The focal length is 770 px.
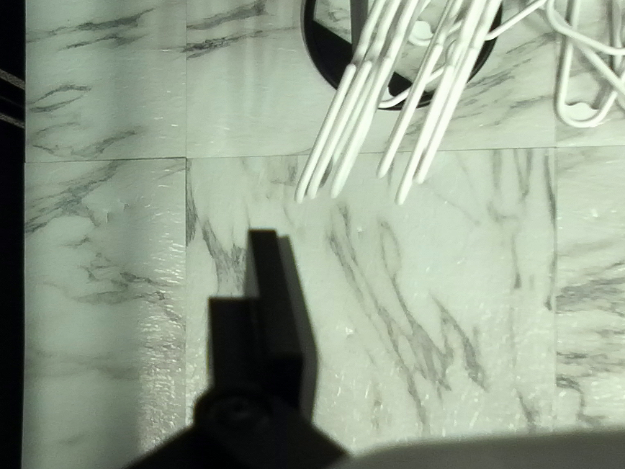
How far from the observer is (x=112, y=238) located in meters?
0.707

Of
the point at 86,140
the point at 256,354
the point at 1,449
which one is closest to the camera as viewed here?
the point at 256,354

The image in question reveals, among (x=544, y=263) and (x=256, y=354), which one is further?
(x=544, y=263)

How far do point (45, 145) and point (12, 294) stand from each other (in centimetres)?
19.9

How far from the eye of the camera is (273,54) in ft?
2.320

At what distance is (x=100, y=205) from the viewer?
2.330 ft

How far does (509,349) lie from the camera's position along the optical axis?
0.678 metres

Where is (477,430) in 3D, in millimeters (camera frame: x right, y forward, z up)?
(133, 674, -162)

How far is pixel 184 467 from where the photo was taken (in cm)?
10.3

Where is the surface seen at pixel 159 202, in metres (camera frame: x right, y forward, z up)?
(-0.139, 0.707, 0.029)

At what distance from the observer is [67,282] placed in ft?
2.321

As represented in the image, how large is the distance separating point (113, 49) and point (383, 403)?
0.398m

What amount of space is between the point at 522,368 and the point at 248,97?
0.324m

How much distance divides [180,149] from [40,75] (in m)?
0.155

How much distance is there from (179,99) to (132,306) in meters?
0.192

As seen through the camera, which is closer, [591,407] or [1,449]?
[591,407]

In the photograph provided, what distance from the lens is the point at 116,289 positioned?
2.312 feet

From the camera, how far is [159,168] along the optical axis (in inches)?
27.91

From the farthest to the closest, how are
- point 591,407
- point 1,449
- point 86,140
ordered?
1. point 1,449
2. point 86,140
3. point 591,407

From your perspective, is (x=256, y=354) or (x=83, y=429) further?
(x=83, y=429)

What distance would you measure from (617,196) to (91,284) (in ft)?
1.465

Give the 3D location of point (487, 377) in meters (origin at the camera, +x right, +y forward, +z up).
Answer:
(0.141, 0.677, -0.118)

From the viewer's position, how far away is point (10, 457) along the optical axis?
76.9 cm
